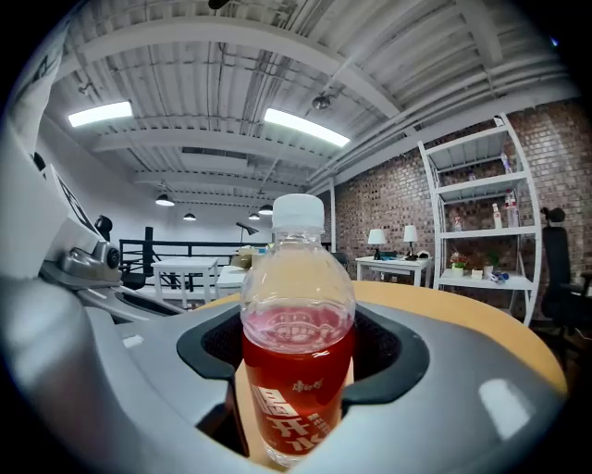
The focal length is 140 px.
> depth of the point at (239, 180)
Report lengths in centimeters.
In camera coordinates, the point at (239, 180) has a depth of 388.4 centimeters.
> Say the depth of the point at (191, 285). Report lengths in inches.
In camera coordinates, the point at (191, 285) has a depth of 78.3 inches.
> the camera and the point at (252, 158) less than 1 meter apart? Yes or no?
No
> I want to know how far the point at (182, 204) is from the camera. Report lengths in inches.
Looking through the camera, the point at (182, 204) is about 169.5 inches away.
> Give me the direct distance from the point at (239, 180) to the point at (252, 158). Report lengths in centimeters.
The distance of the point at (239, 180) from the point at (252, 158) is about 118.8 centimeters.
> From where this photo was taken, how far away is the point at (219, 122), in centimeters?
From the lens, the point at (219, 122) is about 180.3 centimeters away.
